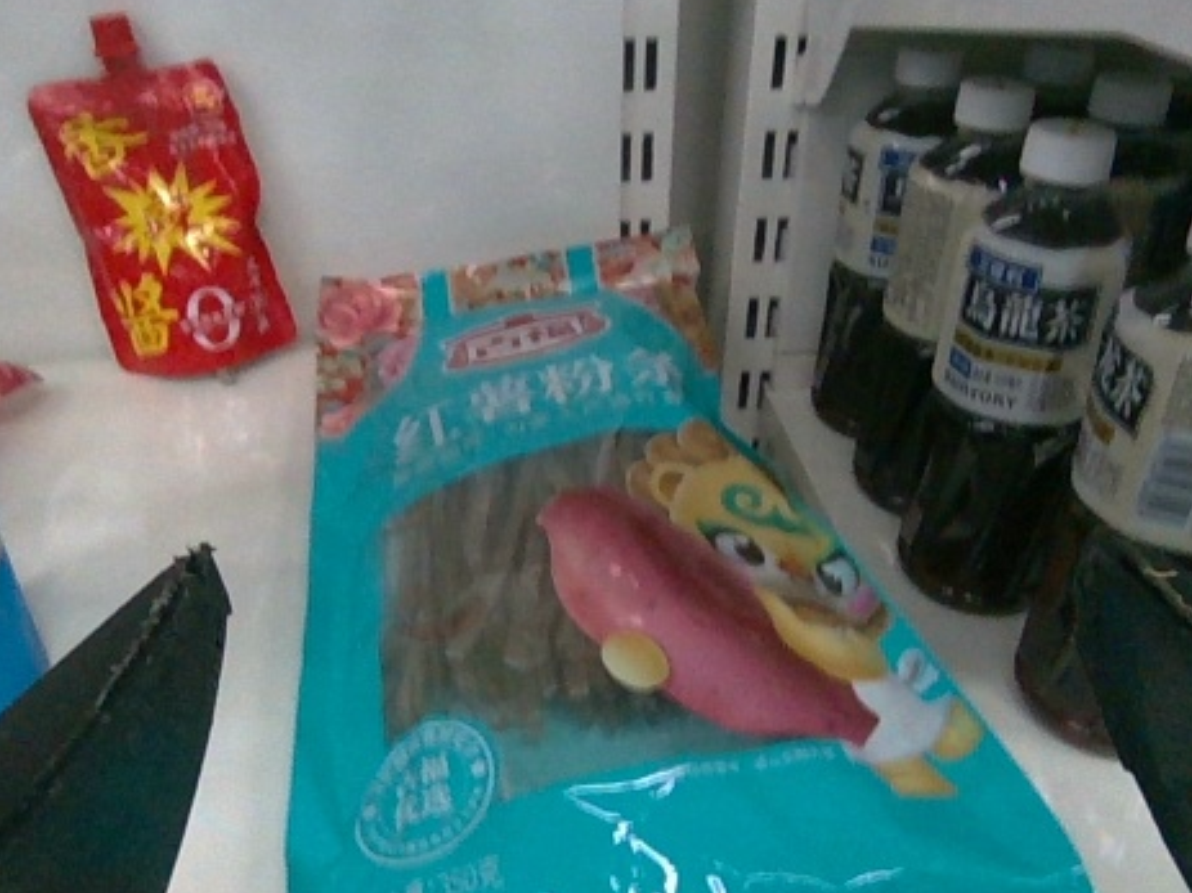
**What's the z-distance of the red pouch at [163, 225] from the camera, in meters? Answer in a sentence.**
The camera is separated from the red pouch at [163, 225] by 0.502 meters.

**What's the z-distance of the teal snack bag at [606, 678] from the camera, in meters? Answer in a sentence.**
The camera is separated from the teal snack bag at [606, 678] by 0.300 meters.

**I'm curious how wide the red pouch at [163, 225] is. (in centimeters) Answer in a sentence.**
The real-world width of the red pouch at [163, 225] is close to 9.1 centimeters.

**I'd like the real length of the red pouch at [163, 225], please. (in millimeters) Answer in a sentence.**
The actual length of the red pouch at [163, 225] is close to 176 millimeters.

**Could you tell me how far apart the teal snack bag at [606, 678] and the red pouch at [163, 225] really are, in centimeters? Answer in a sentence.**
The real-world distance between the teal snack bag at [606, 678] and the red pouch at [163, 225] is approximately 33.0 centimeters.

